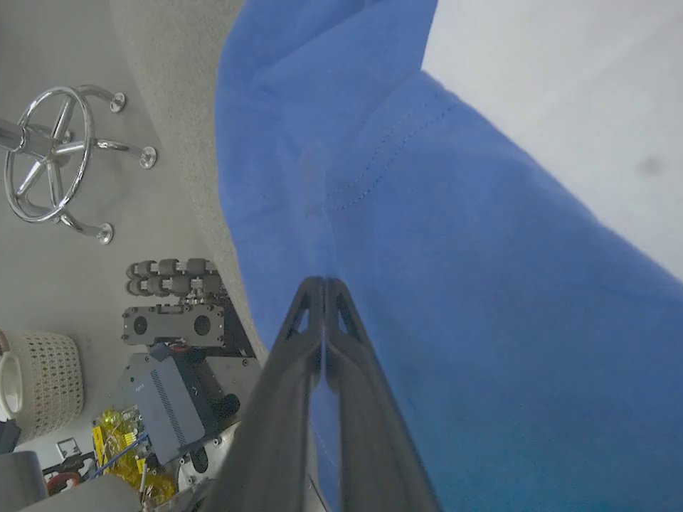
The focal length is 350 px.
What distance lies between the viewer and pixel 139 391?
451 mm

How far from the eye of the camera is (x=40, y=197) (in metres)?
0.849

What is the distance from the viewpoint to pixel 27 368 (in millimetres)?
614

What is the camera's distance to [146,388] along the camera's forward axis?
0.448 metres

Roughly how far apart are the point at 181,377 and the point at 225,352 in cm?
6.3

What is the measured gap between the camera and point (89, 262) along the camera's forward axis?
79.7 centimetres

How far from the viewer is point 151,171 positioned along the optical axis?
81.0 cm

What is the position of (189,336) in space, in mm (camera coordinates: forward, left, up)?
(437, 196, -105)

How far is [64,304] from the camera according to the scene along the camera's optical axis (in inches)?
31.48

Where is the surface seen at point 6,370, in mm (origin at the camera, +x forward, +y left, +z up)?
(592, 634, -218)

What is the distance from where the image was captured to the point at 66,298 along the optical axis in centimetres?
80.0

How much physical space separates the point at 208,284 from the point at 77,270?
613 millimetres

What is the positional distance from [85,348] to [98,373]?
0.071 m

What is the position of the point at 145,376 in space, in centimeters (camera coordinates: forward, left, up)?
(44.8, 26.4, -16.3)

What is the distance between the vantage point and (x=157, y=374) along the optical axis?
0.444 metres
